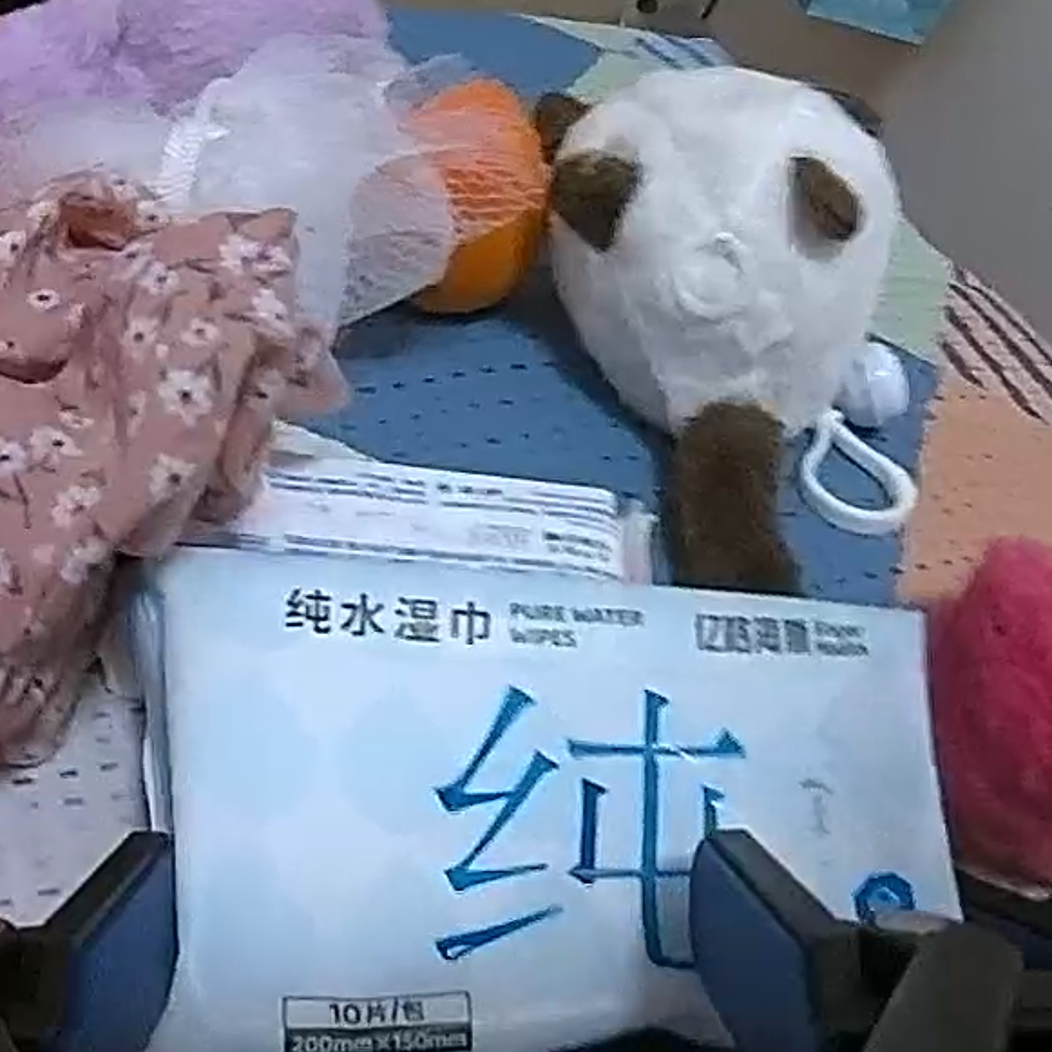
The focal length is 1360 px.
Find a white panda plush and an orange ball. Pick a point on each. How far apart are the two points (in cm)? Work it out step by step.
White panda plush: at (725, 268), depth ≈ 23.6 cm
Orange ball: at (489, 196), depth ≈ 25.4 cm
Offset in the image plane ≈ 4.5 cm
Depth offset = 25.4 − 23.6 = 1.8 cm
Total distance = √(offset in the image plane² + depth offset²) = √(4.5² + 1.8²) = 4.8 cm
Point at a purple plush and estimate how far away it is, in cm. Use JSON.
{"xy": [218, 15], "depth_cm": 24.8}
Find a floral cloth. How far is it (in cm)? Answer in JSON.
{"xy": [73, 431], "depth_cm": 16.7}
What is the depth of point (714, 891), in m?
0.131
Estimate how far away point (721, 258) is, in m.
0.236
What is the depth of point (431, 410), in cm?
26.4
